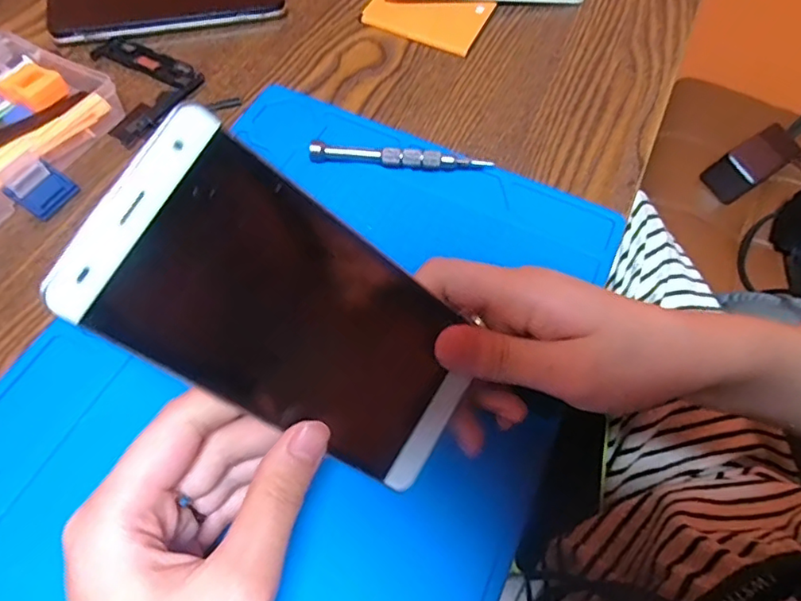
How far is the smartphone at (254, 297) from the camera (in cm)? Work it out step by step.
Edge pixels: (105, 193), (442, 432)
Actual size across the line of sight ≈ 13.9 cm
Apparent size = √((442 - 105)² + (432 - 193)²) = 413 px
Focal length ≈ 560 px
Depth = focal length · actual size / apparent size = 560 · 13.9 / 413 = 18.8 cm
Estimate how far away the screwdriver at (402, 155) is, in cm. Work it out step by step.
Edge pixels: (308, 150), (495, 166)
Actual size across the line of sight ≈ 10.7 cm
Apparent size = √((495 - 308)² + (166 - 150)²) = 188 px
Depth = focal length · actual size / apparent size = 560 · 10.7 / 188 = 31.9 cm
